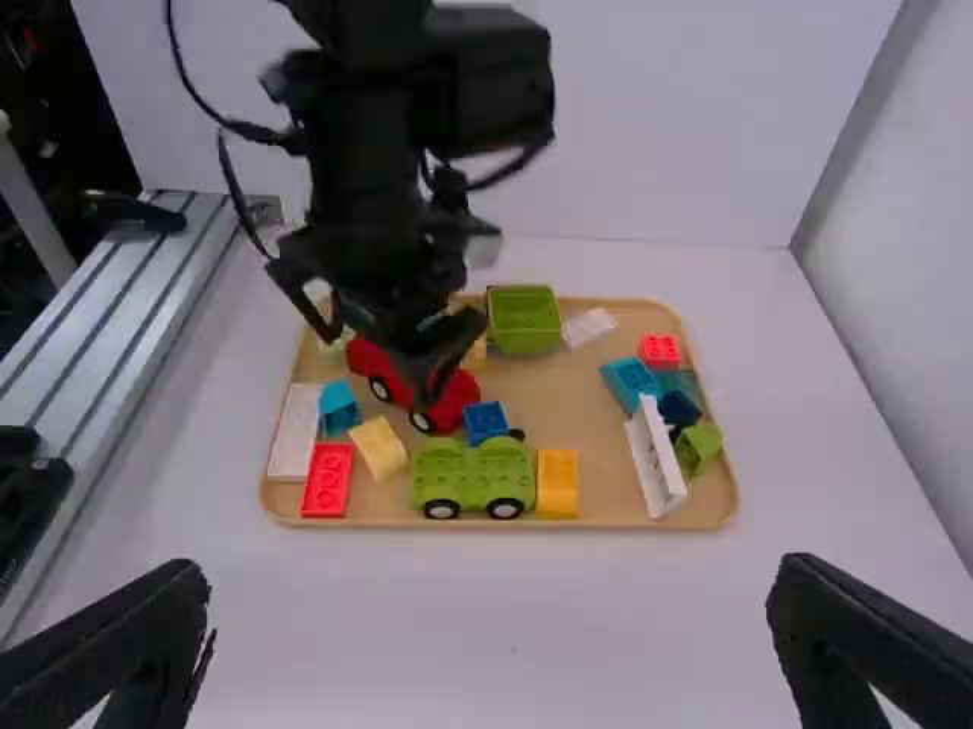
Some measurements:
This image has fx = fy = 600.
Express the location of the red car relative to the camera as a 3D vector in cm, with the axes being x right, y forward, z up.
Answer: (-10.5, 53.1, 1.0)
